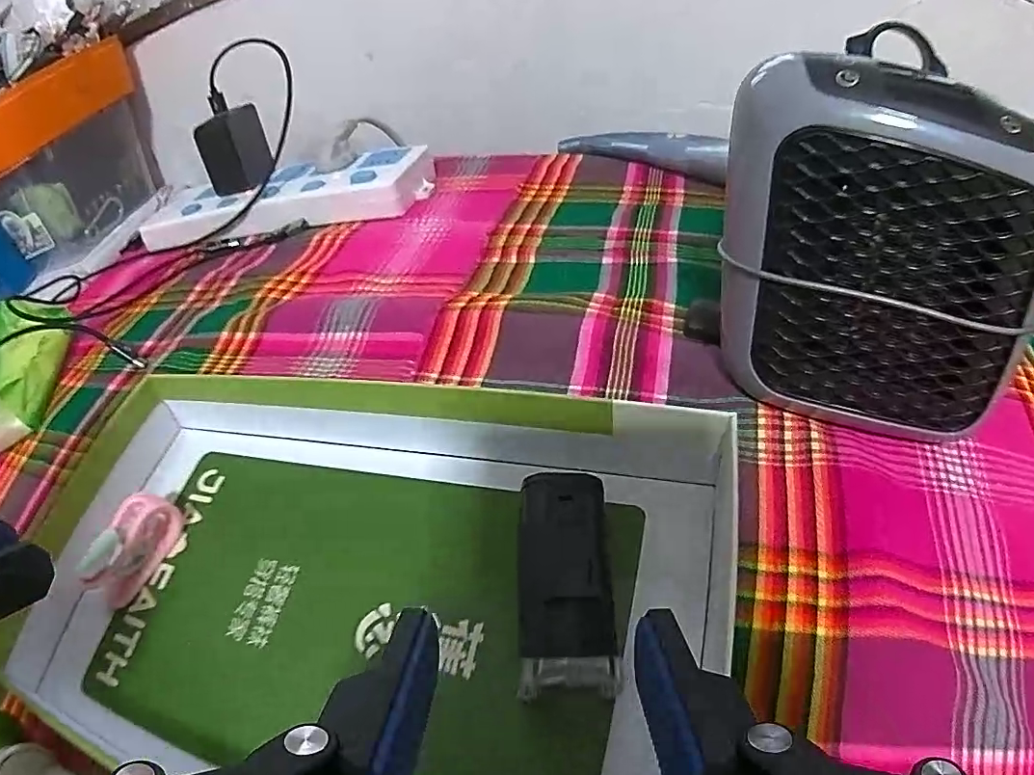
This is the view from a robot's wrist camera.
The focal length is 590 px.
> Which is horizontally closer to the image's left edge, the black stamp-like block near (569,588) or the grey fan heater?
the black stamp-like block
> Splitting the picture with one vertical line so the black stamp-like block near (569,588) and the grey fan heater land on different sides, which side gets the grey fan heater: left or right?
right
> If y increases upward from the bottom of the image, is the y of the black stamp-like block near (569,588) minus the y of the grey fan heater negative or positive?
negative
> Rotate this image 180 degrees: would the black stamp-like block near (569,588) then appear lower than the grey fan heater?
no
